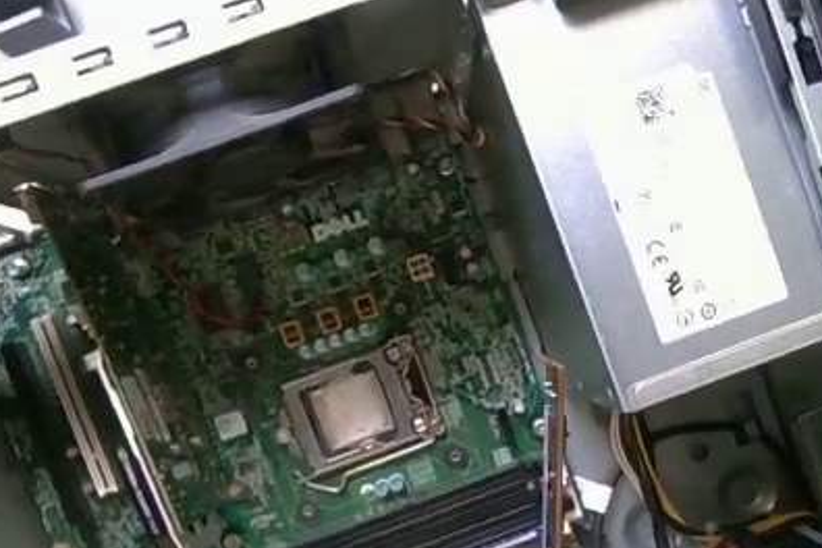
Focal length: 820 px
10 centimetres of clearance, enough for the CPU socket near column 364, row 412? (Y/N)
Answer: Y
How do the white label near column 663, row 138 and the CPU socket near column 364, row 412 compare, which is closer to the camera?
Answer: the white label
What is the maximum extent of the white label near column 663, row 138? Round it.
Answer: 8 centimetres
